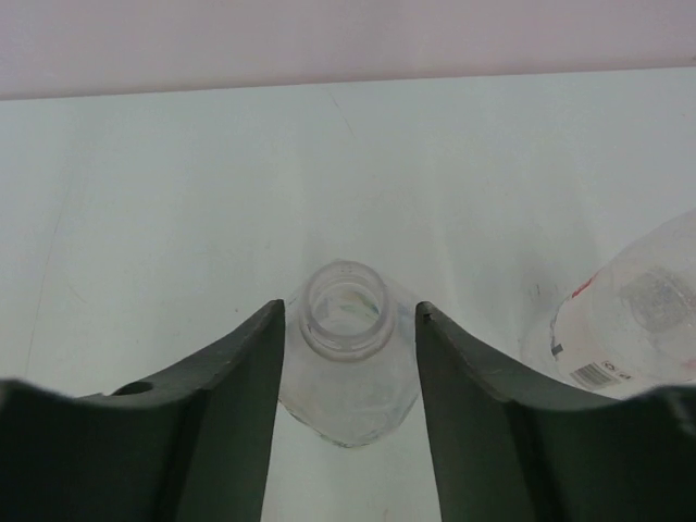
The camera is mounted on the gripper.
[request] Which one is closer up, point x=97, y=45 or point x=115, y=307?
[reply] point x=115, y=307
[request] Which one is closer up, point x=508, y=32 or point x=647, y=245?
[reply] point x=647, y=245
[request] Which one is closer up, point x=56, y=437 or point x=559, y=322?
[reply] point x=56, y=437
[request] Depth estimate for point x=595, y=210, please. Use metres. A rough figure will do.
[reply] 0.36
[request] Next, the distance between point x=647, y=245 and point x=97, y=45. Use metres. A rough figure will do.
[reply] 0.45
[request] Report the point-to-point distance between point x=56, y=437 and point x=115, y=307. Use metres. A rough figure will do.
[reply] 0.32
